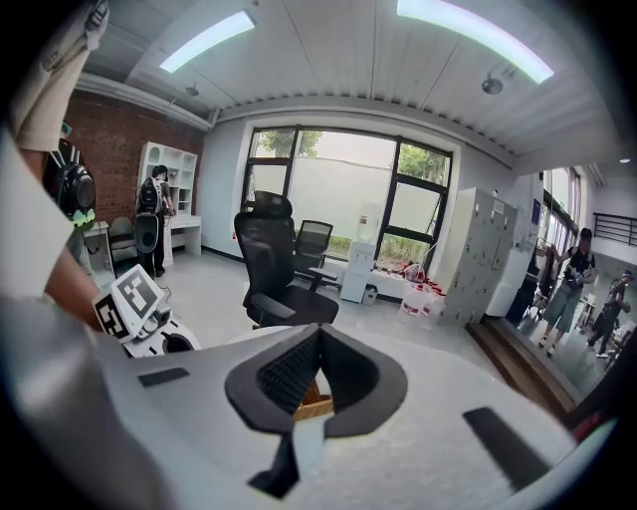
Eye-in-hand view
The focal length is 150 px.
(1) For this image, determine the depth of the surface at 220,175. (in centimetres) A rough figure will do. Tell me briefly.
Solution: Seen from the camera, the surface at 220,175 lies at a depth of 242 centimetres.
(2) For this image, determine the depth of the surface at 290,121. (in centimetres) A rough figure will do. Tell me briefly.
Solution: Seen from the camera, the surface at 290,121 lies at a depth of 208 centimetres.
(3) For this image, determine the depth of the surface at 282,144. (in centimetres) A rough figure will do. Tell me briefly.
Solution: Seen from the camera, the surface at 282,144 lies at a depth of 240 centimetres.
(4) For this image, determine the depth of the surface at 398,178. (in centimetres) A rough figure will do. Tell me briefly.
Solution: Seen from the camera, the surface at 398,178 lies at a depth of 209 centimetres.
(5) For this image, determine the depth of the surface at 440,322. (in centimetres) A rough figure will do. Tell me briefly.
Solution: Seen from the camera, the surface at 440,322 lies at a depth of 166 centimetres.
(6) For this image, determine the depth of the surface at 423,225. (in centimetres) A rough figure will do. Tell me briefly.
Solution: Seen from the camera, the surface at 423,225 lies at a depth of 222 centimetres.
